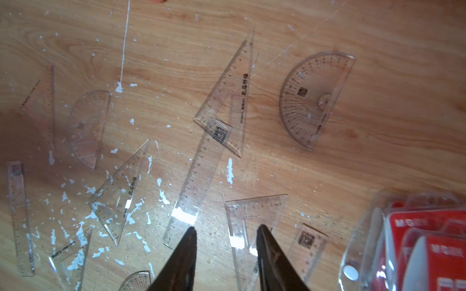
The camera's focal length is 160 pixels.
1. Where is the set square seen at (243, 85) left-right relative to the gripper fingers, and how far?
0.016 meters right.
2. Along the gripper's pointing direction, how far is the fingertip plane from the set square seen at (243, 85)?
0.132 meters.
3. From what the wrist cam shows, up or down to be dead-on the set square seen at (243, 85)?
Up.
